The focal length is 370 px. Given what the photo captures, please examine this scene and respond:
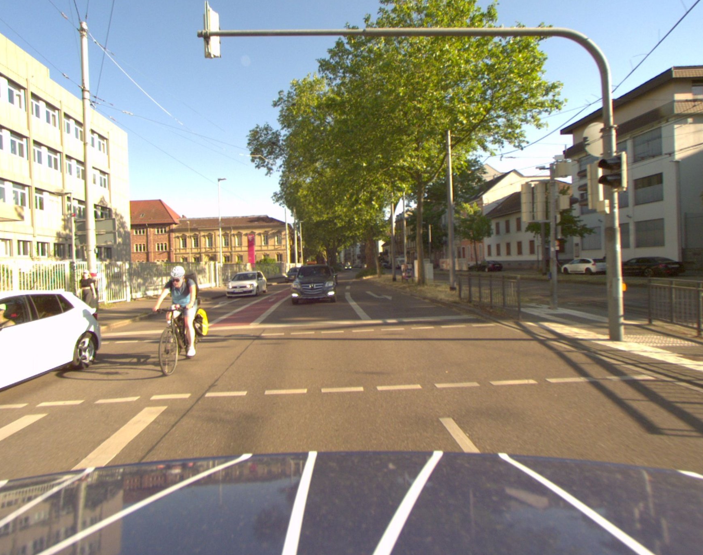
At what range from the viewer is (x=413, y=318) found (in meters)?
10.8

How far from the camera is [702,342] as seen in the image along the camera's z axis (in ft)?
23.6

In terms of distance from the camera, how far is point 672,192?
31907 millimetres

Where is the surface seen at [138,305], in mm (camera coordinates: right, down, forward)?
(-10291, 1332, 16742)

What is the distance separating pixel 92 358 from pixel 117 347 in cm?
243

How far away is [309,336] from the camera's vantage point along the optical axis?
857 cm

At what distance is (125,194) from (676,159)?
60.3m

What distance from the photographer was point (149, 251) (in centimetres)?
7334

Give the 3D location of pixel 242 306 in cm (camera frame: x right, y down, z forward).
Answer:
(-495, 130, 1600)

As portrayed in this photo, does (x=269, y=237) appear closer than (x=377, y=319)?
No

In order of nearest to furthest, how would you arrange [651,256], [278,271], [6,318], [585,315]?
[6,318]
[585,315]
[651,256]
[278,271]

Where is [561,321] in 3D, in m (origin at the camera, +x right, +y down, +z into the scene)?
(4.96, 1.06, 9.58)

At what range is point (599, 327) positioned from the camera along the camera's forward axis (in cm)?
889

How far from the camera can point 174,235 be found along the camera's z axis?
7385cm

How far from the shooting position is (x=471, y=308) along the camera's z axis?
1143 centimetres

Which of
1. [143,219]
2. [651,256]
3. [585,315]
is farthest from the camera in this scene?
[143,219]

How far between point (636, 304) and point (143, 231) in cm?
8099

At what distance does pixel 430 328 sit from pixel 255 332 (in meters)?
4.39

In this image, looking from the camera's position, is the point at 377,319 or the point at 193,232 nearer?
the point at 377,319

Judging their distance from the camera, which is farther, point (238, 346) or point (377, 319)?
point (377, 319)

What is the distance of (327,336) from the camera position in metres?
8.48

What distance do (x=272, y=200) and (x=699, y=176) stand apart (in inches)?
1479

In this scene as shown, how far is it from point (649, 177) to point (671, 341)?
36.1 meters
